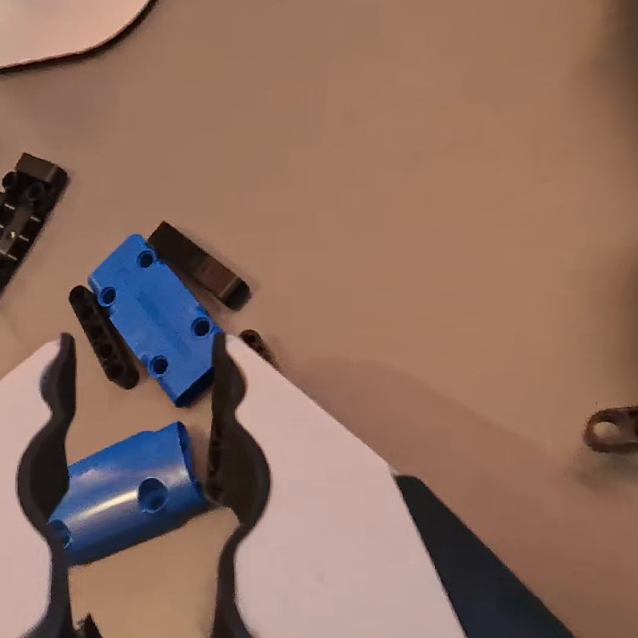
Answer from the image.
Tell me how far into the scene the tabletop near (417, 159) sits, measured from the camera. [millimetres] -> Close to 193 mm.
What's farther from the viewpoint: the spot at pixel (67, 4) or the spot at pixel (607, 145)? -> The farther one is the spot at pixel (67, 4).
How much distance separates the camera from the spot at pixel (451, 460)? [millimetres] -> Maybe 158 mm.
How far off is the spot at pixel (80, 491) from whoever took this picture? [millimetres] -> It's 165 mm away.
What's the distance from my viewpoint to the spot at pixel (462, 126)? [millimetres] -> That's 193 mm.
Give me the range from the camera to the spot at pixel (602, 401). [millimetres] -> 157 mm, roughly.
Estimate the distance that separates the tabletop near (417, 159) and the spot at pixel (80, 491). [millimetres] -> Estimated: 128 mm.
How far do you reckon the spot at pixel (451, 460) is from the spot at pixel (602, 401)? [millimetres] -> Just about 32 mm.
